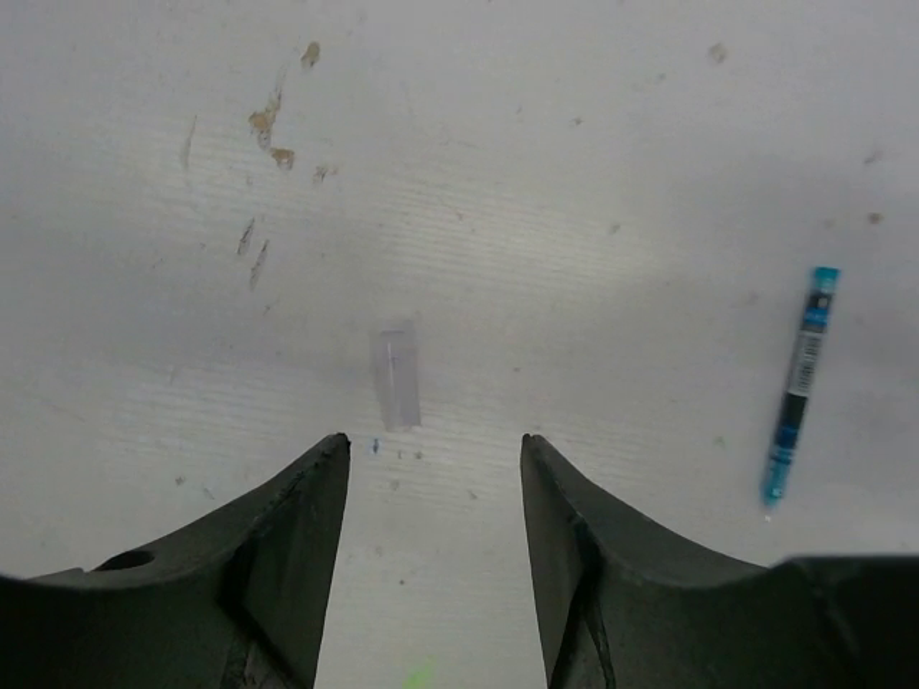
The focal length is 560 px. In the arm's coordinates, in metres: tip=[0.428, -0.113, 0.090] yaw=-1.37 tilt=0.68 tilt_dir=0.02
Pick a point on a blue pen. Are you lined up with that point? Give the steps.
Blue pen: at (814, 322)
Where the gripper would land if lowered straight down: (415, 373)
Offset right in the picture ~ 0.181 m
Offset up in the picture ~ 0.019 m
Picture right, in the arm's axes = (cos(yaw), sin(yaw)) = (cos(-1.37), sin(-1.37)) = (0.199, -0.980)
Picture up, in the arm's axes = (-sin(yaw), cos(yaw)) = (0.980, 0.199)
Move = offset right * picture right + offset up * picture up = 0.181 * (0.199, -0.980) + 0.019 * (0.980, 0.199) = (0.055, -0.174) m
New position = tip + move = (0.428, -0.113) + (0.055, -0.174) = (0.483, -0.287) m
Distance to move = sqrt(0.055**2 + (-0.174)**2) = 0.182 m
Lined up (within 0.02 m)? 0.182 >= 0.02, so no
